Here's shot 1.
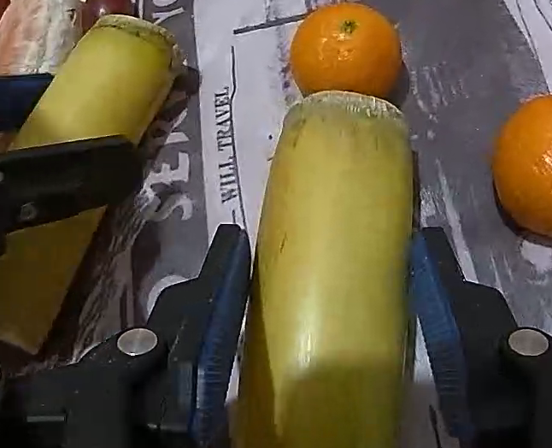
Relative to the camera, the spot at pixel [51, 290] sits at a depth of 14cm.
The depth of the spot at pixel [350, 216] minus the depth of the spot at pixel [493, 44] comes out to -4cm.
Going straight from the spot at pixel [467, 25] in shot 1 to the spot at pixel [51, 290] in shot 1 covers 16cm.
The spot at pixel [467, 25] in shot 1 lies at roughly 16cm from the camera.
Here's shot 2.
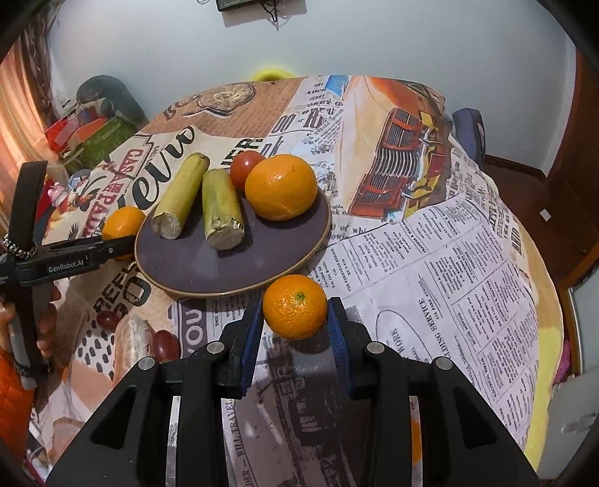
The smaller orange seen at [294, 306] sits 11cm from the camera.
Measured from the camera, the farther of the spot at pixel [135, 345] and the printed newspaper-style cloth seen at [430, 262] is the printed newspaper-style cloth seen at [430, 262].
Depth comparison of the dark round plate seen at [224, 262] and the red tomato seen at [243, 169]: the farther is the red tomato.
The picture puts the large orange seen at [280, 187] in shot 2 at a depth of 19cm.
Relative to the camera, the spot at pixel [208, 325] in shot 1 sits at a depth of 9cm.
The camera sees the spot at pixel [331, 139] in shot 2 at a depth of 30cm.
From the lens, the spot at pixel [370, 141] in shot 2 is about 28cm away.
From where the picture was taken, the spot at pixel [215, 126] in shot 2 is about 37cm away.
